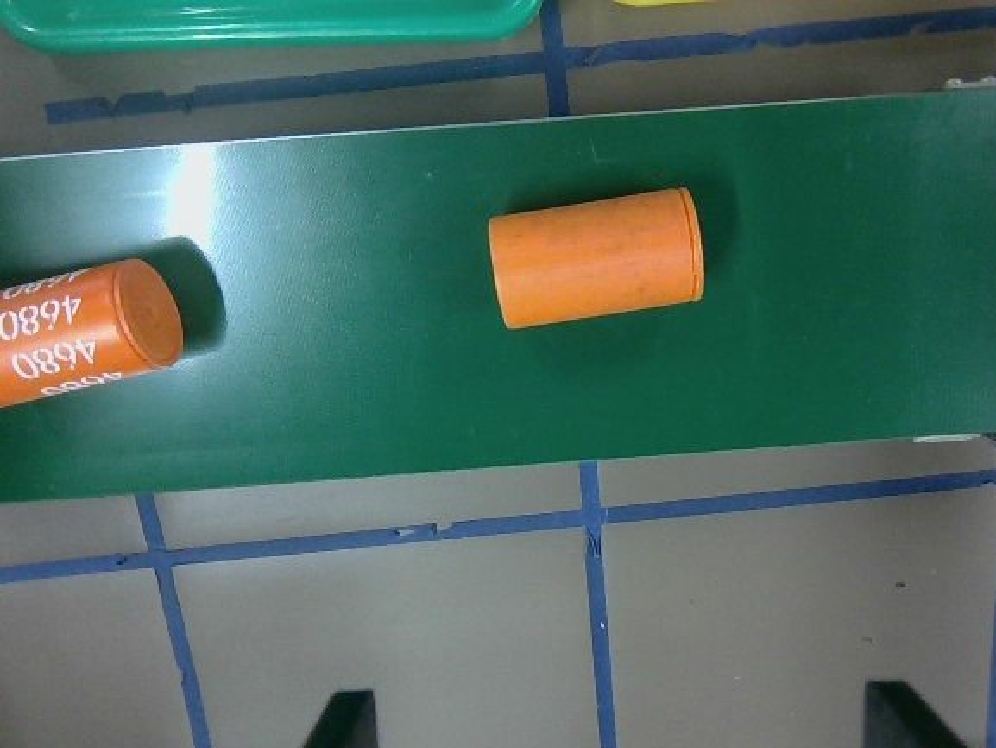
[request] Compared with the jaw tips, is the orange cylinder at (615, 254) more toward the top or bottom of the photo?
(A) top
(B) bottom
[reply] (A) top
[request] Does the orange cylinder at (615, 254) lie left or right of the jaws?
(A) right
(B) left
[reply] (A) right
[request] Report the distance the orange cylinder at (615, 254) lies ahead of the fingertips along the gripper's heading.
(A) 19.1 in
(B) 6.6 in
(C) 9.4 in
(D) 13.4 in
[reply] (B) 6.6 in
